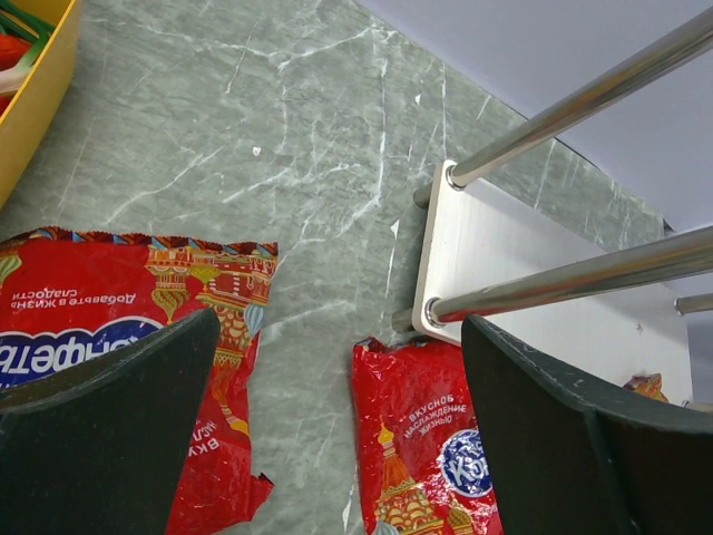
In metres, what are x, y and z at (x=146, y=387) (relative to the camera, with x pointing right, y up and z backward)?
(-0.048, -0.027, -0.100)

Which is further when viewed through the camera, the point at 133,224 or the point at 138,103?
the point at 138,103

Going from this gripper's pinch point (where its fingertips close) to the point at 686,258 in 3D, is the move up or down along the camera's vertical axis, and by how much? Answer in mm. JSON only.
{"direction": "up", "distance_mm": 24}

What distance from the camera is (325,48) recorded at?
0.52 m

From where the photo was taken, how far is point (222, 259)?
34.6 centimetres

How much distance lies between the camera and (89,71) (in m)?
0.38

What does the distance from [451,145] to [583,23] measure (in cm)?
21.5

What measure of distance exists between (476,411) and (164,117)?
15.52 inches

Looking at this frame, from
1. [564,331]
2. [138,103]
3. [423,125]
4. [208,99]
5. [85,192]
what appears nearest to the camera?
[85,192]

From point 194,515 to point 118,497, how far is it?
0.23 metres

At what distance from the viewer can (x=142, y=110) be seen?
0.40 metres

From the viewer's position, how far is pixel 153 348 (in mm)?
106

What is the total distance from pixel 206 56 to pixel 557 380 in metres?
0.47

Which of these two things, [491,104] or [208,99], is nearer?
[208,99]

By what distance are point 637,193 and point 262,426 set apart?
794mm

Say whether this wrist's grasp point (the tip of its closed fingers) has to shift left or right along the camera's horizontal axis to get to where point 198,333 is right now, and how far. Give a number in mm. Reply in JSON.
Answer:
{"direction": "left", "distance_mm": 42}

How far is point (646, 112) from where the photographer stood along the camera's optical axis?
0.64 meters

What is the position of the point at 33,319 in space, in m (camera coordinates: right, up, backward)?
(-0.206, -0.031, -0.277)

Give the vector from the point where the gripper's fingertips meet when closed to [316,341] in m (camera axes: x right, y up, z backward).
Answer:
(-0.031, -0.052, -0.279)

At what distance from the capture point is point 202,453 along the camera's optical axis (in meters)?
0.28

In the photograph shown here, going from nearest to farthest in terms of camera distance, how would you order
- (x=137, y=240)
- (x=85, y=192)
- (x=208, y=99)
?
(x=137, y=240)
(x=85, y=192)
(x=208, y=99)

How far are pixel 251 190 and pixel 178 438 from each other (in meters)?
0.34

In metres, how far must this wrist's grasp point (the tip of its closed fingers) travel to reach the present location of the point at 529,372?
0.07

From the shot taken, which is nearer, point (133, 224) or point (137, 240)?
point (137, 240)

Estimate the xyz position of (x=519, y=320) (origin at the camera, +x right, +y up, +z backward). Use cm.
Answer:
(18.4, -5.6, -48.5)

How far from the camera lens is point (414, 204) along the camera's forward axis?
0.53m

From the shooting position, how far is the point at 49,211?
13.40 inches
